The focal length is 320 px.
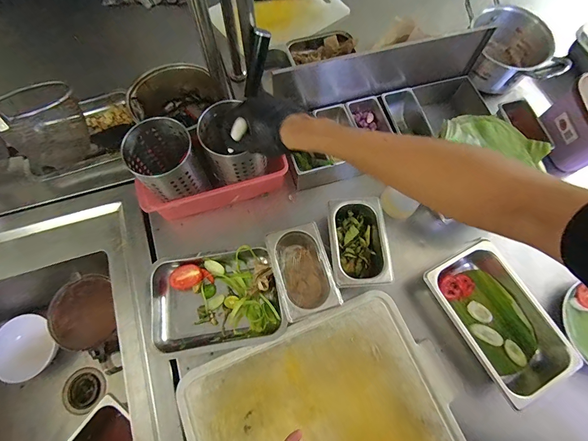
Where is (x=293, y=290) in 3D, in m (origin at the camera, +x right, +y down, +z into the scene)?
(-0.001, 0.138, 0.625)

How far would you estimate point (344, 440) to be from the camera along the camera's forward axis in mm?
518

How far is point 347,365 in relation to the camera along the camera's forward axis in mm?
562

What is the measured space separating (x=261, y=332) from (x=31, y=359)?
0.671 metres

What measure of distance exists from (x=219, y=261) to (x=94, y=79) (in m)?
0.696

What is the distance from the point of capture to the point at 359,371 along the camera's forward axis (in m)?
0.559

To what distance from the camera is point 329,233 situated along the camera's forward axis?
62.6 centimetres

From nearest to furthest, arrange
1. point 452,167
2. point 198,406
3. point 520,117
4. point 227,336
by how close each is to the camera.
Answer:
1. point 452,167
2. point 198,406
3. point 227,336
4. point 520,117

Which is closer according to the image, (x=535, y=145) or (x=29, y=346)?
(x=535, y=145)

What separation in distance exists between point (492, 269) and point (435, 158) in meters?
0.405

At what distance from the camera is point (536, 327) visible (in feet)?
1.940

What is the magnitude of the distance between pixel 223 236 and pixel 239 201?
91 millimetres

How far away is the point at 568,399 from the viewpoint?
59.2 centimetres

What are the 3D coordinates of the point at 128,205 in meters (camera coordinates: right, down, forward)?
(-0.359, -0.033, 0.687)

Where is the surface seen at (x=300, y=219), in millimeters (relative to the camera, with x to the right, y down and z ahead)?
(16, -3, 720)

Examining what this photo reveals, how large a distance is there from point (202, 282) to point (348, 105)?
0.490 meters

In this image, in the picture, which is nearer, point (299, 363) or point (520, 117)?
point (299, 363)

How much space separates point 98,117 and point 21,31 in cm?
31.4

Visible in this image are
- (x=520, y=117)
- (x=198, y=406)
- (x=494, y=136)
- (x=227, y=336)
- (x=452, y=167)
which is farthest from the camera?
(x=520, y=117)

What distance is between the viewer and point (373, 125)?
28.48 inches

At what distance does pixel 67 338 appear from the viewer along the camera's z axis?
2.251 ft

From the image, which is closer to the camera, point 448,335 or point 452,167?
point 452,167

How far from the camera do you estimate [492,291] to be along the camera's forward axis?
637mm
